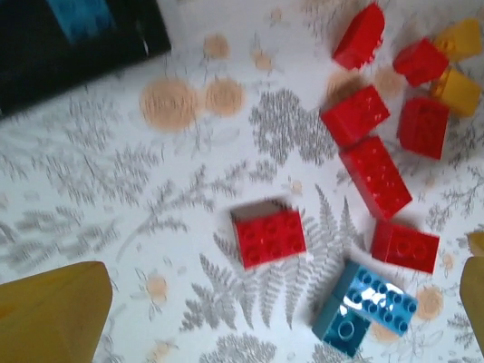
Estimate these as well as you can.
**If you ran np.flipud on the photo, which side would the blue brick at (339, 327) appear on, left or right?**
right

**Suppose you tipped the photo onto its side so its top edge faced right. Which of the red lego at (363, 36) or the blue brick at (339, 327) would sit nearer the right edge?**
the red lego

